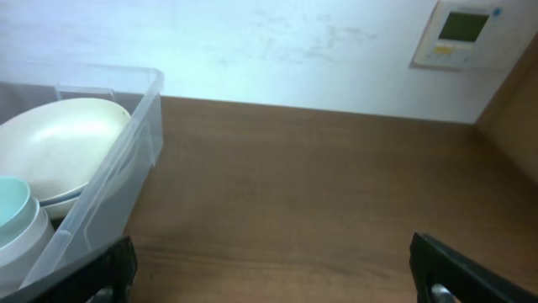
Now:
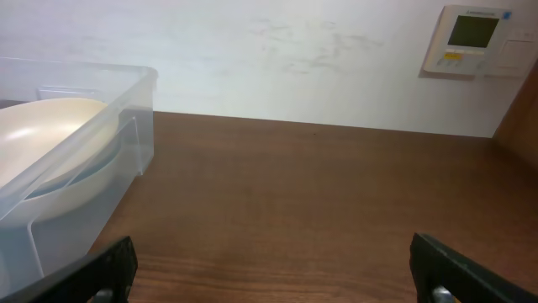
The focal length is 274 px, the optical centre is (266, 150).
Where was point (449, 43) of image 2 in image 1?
[439, 37]
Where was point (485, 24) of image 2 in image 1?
[475, 20]
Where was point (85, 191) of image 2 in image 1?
[115, 192]
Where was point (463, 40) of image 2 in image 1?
[453, 35]
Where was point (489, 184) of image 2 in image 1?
[458, 173]
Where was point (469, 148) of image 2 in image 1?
[449, 135]
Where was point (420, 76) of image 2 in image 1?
[411, 66]
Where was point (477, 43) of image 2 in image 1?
[466, 37]
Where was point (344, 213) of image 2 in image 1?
[326, 201]
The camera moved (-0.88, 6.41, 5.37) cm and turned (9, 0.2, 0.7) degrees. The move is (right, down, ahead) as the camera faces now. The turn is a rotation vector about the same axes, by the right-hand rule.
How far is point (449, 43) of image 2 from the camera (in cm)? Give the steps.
Same point in image 1: (439, 37)
Lens distortion: small
With the camera's turn undone = (439, 37) rotated by (-9, -0.2, -0.7) degrees = (428, 83)
Parallax in y = 83 - 43 = 40 px
Pixels from centre = 83 - 150 = -67 px
Depth = (focal length * move down - pixels from centre * move ahead) / parallax = (274 * 6.41 - (-67) * 5.37) / 40 = (1756.34 - (-359.79)) / 40 = 2116.13 / 40 = 52.9 cm
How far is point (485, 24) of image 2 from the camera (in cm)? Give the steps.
Same point in image 1: (475, 20)
Lens distortion: small
With the camera's turn undone = (475, 20) rotated by (-9, -0.2, -0.7) degrees = (460, 67)
Parallax in y = 67 - 24 = 43 px
Pixels from centre = 67 - 150 = -83 px
Depth = (focal length * move down - pixels from centre * move ahead) / parallax = (274 * 6.41 - (-83) * 5.37) / 43 = (1756.34 - (-445.71)) / 43 = 2202.05 / 43 = 51.2 cm
